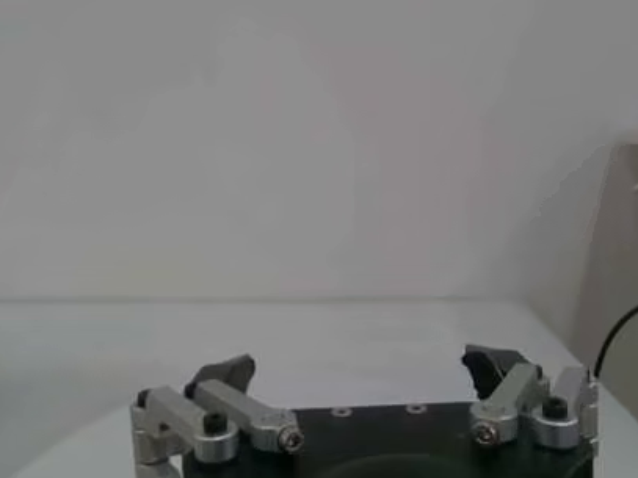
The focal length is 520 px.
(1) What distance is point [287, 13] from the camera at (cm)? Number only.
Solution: 56
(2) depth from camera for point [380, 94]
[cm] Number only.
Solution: 58
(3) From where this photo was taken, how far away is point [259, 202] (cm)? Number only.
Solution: 62
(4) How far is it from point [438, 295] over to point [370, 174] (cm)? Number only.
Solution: 18
